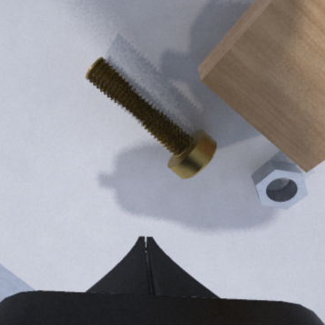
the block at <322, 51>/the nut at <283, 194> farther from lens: The nut.
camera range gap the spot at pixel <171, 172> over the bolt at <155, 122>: 37 millimetres.
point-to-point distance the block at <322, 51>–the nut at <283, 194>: 101 millimetres.
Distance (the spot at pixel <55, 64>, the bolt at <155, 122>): 78 millimetres.
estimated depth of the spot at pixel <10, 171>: 191 millimetres.
